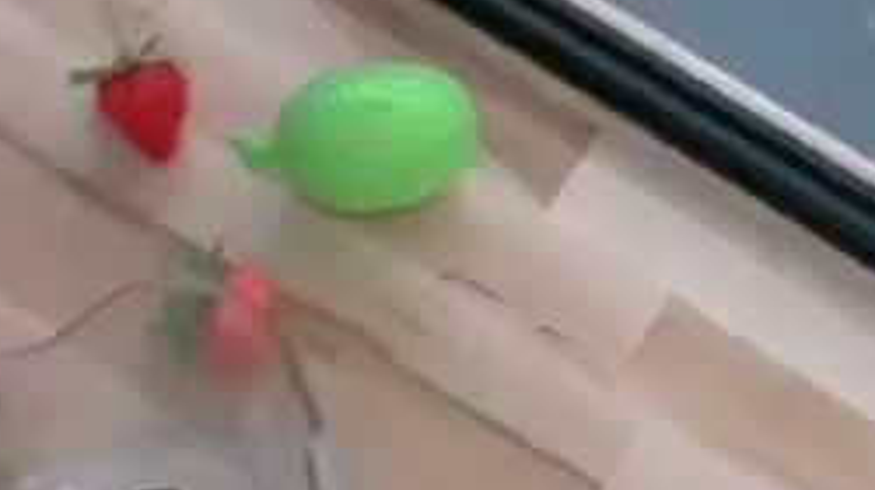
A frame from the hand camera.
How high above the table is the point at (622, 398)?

Approximately 0 mm

